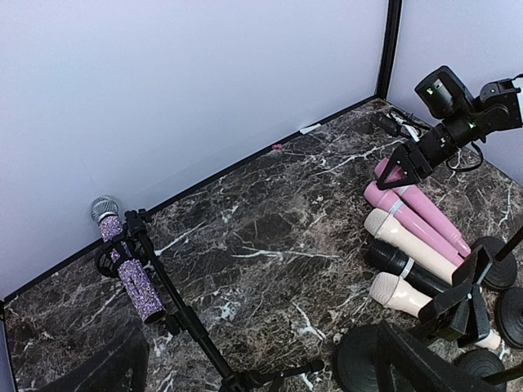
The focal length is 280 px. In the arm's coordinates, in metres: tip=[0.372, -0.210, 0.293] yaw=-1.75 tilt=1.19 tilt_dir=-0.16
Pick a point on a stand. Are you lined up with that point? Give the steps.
Stand: pixel (184, 318)
Going straight down, the gripper lands: below the image
Gap right in the image ≈ -0.091 m
Gap up in the image ≈ 0.075 m
Image right, in the arm's axes = (cos(yaw), sin(yaw)) = (cos(-1.75), sin(-1.75)) = (-0.178, -0.984)
Image up, in the arm's axes = (-sin(yaw), cos(yaw)) = (0.984, -0.178)
Move = gap right × image right + gap up × image up = -0.091 × (-0.178, -0.984) + 0.075 × (0.984, -0.178) = (0.090, 0.076) m
Target = tip + move = (0.372, -0.210) + (0.090, 0.076) = (0.462, -0.134) m
Length of the move = √(0.090² + 0.076²) = 0.118 m
Lined up (within 0.02 m)? 0.118 ≥ 0.02, so no
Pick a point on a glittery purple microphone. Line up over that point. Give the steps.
Glittery purple microphone: pixel (140, 290)
Going straight down, the gripper lands: below the image
Gap right in the image ≈ -0.170 m
Gap up in the image ≈ 0.125 m
Image right, in the arm's axes = (cos(yaw), sin(yaw)) = (cos(-1.75), sin(-1.75)) = (-0.178, -0.984)
Image up, in the arm's axes = (-sin(yaw), cos(yaw)) = (0.984, -0.178)
Move = gap right × image right + gap up × image up = -0.170 × (-0.178, -0.984) + 0.125 × (0.984, -0.178) = (0.153, 0.145) m
Target = tip + move = (0.372, -0.210) + (0.153, 0.145) = (0.525, -0.065) m
Length of the move = √(0.153² + 0.145²) = 0.211 m
Lined up before the move (within 0.02 m)? 0.211 ≥ 0.02, so no
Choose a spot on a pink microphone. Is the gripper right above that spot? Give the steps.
Pink microphone: pixel (411, 193)
Going straight down, the gripper lands: below the image
Gap right in the image ≈ 0.260 m
Gap up in the image ≈ 0.288 m
Image right, in the arm's axes = (cos(yaw), sin(yaw)) = (cos(-1.75), sin(-1.75)) = (-0.178, -0.984)
Image up, in the arm's axes = (-sin(yaw), cos(yaw)) = (0.984, -0.178)
Move = gap right × image right + gap up × image up = 0.260 × (-0.178, -0.984) + 0.288 × (0.984, -0.178) = (0.237, -0.307) m
Target = tip + move = (0.372, -0.210) + (0.237, -0.307) = (0.609, -0.517) m
Length of the move = √(0.237² + (-0.307)²) = 0.388 m
Lined up (within 0.02 m)? 0.388 ≥ 0.02, so no
